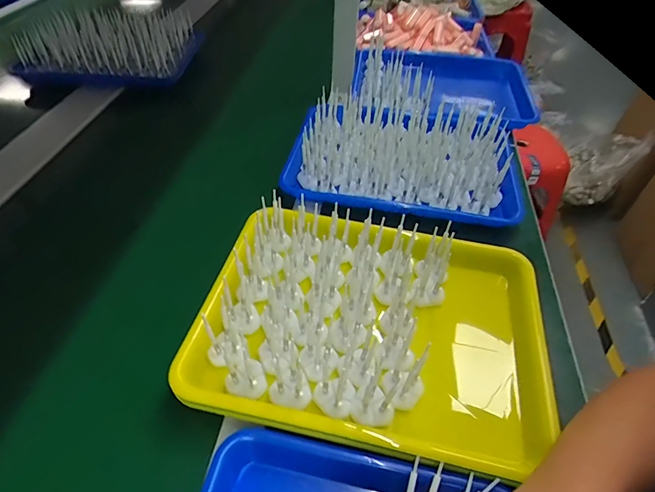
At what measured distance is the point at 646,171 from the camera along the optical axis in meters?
1.291

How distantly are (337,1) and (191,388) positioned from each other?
2.156 ft

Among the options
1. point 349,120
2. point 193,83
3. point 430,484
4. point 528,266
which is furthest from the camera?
point 193,83

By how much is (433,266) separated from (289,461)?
0.259m

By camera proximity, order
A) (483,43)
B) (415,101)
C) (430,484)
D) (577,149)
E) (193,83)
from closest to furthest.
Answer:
1. (430,484)
2. (415,101)
3. (193,83)
4. (483,43)
5. (577,149)

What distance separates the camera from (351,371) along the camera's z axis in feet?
1.271

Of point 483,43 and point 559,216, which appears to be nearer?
point 483,43

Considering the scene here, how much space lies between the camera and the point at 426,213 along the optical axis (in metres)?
0.548

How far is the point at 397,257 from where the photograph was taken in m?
0.473

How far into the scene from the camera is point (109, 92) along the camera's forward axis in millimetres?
794

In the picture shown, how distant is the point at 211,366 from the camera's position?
15.31 inches

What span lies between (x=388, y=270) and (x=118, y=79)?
688mm

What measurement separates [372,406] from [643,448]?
0.634 feet

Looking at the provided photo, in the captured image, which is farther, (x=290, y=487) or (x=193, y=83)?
(x=193, y=83)

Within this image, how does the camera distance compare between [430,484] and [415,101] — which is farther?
[415,101]

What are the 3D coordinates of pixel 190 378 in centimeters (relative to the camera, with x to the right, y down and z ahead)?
(-12.1, 11.7, 36.7)

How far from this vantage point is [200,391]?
359mm

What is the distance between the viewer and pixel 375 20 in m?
0.961

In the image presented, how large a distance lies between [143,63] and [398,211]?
60.3cm

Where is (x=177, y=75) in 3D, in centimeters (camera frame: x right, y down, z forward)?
(-29.6, -33.7, 81.8)

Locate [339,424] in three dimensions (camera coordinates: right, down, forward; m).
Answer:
(0.010, 0.147, 0.340)

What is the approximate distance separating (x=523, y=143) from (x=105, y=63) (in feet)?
3.686

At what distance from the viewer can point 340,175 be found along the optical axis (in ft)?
1.981
